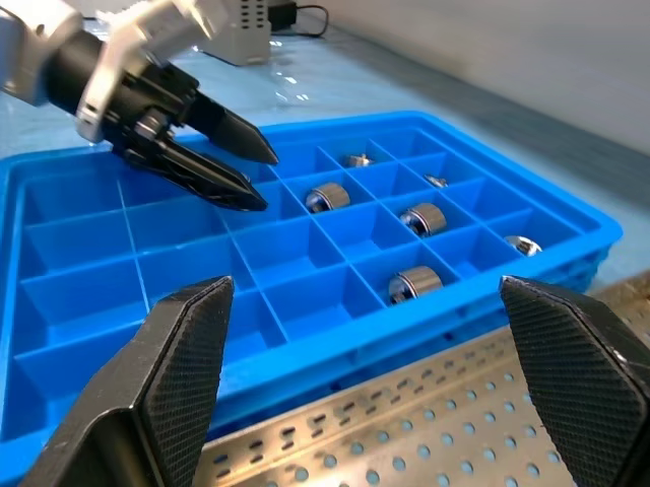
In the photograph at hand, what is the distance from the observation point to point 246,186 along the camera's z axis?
24.9 centimetres

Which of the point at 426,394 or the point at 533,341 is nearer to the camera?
the point at 533,341

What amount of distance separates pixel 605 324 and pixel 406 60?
811 mm

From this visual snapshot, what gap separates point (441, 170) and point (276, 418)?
10.99 inches

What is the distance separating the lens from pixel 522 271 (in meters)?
0.22

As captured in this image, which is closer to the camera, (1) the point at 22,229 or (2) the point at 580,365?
(2) the point at 580,365

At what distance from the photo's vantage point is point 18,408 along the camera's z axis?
15.6cm

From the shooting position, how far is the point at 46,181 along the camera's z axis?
0.878 ft

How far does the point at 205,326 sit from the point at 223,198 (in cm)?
17.9

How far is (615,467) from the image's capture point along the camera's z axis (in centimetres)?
6.3

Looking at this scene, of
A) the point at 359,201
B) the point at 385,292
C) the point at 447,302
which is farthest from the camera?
the point at 359,201

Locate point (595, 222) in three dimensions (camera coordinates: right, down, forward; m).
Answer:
(0.182, -0.016, 0.262)

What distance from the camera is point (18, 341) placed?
0.17 meters

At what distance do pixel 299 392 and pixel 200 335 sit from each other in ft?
0.32

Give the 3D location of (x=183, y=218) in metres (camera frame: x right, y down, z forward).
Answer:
(-0.095, -0.020, 0.274)

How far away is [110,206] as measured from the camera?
0.29 meters

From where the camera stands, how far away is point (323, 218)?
10.69 inches

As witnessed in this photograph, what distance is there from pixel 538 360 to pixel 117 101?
0.23 m

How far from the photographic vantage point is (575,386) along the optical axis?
0.07 metres

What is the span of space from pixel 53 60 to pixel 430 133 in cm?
30.3

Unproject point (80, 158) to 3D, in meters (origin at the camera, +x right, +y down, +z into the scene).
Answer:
(-0.167, -0.061, 0.272)

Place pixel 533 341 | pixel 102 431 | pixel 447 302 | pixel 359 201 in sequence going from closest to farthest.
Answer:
pixel 102 431
pixel 533 341
pixel 447 302
pixel 359 201

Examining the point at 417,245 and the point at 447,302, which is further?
the point at 417,245
